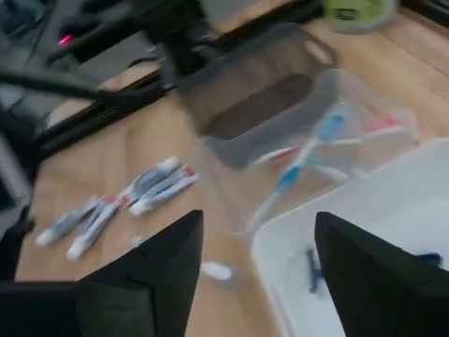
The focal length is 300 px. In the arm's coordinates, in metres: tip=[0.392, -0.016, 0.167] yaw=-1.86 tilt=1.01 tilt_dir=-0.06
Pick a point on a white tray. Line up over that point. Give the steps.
White tray: pixel (425, 204)
Spot straight below the gripper: (327, 311)
Error right in the image ≈ 0.104 m
Error up in the image ≈ 0.086 m
Image right, in the arm's axes = (cos(yaw), sin(yaw)) = (cos(-1.86), sin(-1.86)) = (-0.285, -0.958)
Image up, in the arm's axes = (-sin(yaw), cos(yaw)) = (0.958, -0.285)
Move = error right · image right + error up · image up = 0.104 · (-0.285, -0.958) + 0.086 · (0.958, -0.285) = (0.053, -0.124) m
Goal = tip + move = (0.392, -0.016) + (0.053, -0.124) = (0.445, -0.140) m
Length of the move = √(0.053² + (-0.124)²) = 0.135 m
Lined up to begin with (within 0.02 m)? 0.135 ≥ 0.02, so no
